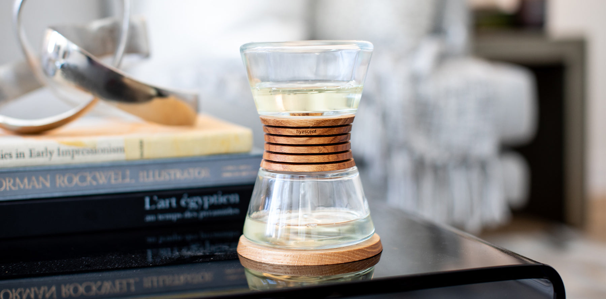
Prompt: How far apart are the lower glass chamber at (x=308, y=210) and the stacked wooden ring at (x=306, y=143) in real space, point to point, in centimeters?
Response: around 4.2 centimeters

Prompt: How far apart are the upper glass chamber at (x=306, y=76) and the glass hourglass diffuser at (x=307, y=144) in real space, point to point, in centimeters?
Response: around 4.3 centimeters

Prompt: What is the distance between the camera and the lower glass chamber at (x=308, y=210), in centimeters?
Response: around 49.0 centimeters

